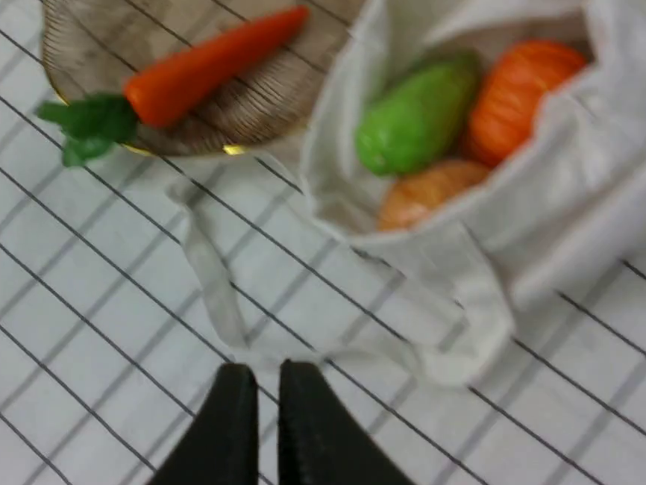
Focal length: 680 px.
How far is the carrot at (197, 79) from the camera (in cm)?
48.4
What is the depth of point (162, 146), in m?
0.46
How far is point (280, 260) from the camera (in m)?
0.45
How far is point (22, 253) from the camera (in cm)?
47.3
